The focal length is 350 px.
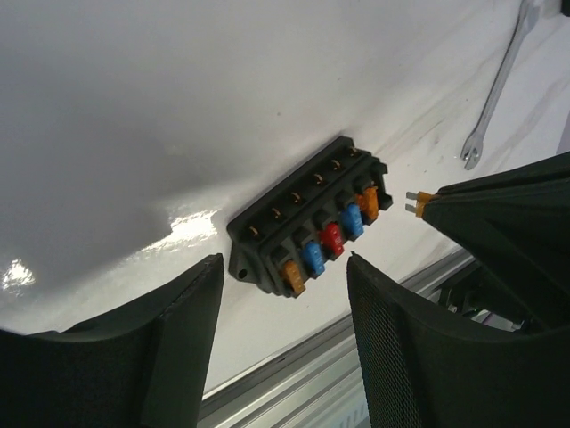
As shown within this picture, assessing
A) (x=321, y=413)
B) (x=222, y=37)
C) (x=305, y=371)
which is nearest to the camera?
(x=222, y=37)

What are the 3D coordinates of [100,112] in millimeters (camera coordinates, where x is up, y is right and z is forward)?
(38, -68, 128)

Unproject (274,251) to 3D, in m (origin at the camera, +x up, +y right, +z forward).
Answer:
(-0.017, -0.005, 0.169)

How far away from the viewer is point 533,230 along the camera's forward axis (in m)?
0.14

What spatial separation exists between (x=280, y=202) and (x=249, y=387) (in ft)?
0.45

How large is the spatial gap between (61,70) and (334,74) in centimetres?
13.4

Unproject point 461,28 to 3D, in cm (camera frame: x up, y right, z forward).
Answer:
(14.4, 13.6, 26.5)

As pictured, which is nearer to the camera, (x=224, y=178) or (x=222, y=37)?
(x=222, y=37)

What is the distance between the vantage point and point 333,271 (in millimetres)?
257

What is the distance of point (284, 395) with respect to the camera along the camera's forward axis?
267mm

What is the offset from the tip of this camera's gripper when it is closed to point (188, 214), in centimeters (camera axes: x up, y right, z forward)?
(1.8, -3.9, 1.5)

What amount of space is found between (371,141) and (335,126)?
40 millimetres

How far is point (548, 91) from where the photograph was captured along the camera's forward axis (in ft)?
1.45

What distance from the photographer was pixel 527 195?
0.13 meters

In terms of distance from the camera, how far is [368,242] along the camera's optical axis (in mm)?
276

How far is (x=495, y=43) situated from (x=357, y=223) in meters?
0.25

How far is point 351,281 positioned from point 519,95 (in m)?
0.37

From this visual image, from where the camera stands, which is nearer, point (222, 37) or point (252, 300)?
point (222, 37)

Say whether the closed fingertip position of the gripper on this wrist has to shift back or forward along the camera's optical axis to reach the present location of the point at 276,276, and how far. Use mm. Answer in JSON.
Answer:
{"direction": "forward", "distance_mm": 24}

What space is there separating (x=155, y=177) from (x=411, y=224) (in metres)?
0.24

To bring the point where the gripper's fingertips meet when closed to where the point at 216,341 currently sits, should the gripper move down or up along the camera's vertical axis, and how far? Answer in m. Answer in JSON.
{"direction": "down", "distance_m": 0.056}

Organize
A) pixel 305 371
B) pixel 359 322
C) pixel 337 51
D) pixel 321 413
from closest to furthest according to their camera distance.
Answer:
pixel 359 322 → pixel 337 51 → pixel 305 371 → pixel 321 413

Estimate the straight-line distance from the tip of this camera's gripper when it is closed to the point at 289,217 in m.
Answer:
0.04

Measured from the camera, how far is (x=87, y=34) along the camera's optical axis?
11.8 cm

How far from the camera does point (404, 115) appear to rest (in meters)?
0.25

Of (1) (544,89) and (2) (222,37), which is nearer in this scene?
(2) (222,37)

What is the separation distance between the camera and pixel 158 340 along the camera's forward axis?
7.6cm
